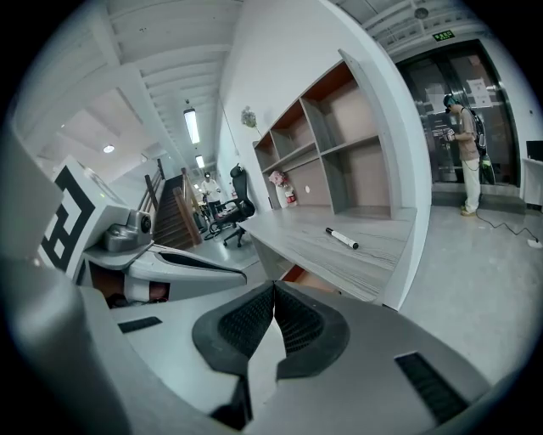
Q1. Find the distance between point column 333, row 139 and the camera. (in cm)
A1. 52.0

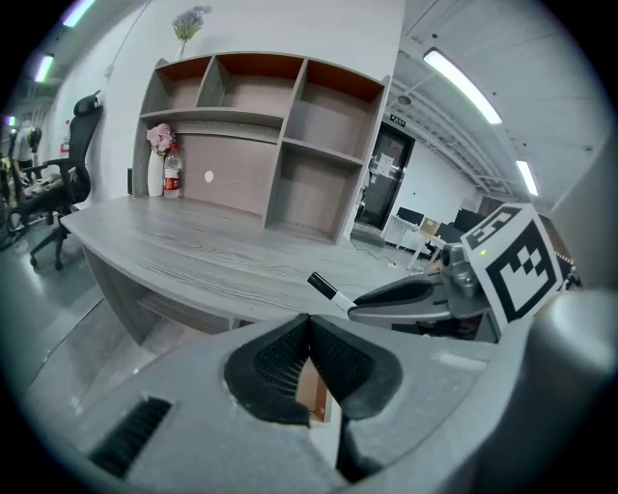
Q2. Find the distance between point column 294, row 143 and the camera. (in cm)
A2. 35.2

